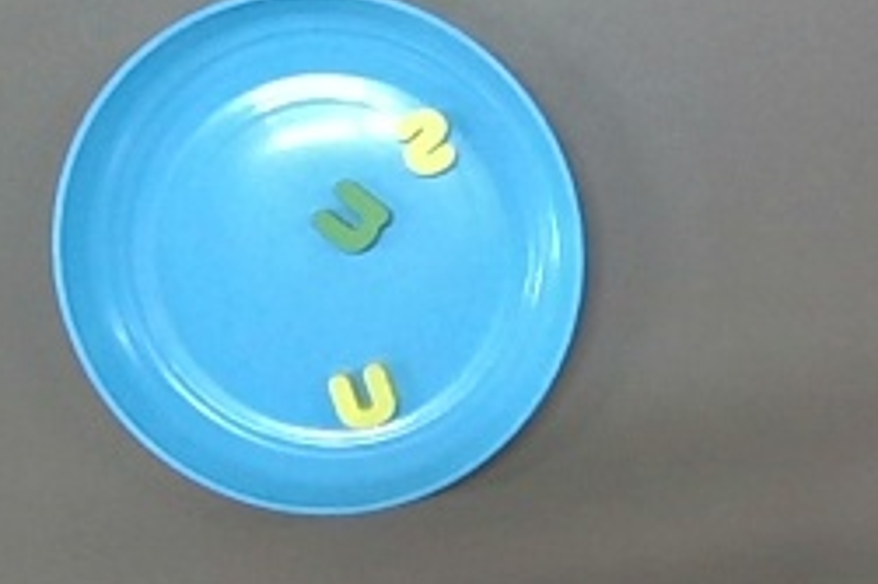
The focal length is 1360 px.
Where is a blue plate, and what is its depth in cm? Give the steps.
Pixel: (320, 246)
Endpoints: (54, 250), (582, 250)
Size in the image = 582 - 54 = 528 px
Actual size: about 19.7 cm
Distance from the camera = focal length * actual size / size in the image = 1360 * 19.7 / 528 = 50.7 cm
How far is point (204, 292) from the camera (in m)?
0.523
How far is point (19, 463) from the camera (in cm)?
54.0
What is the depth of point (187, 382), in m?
0.524
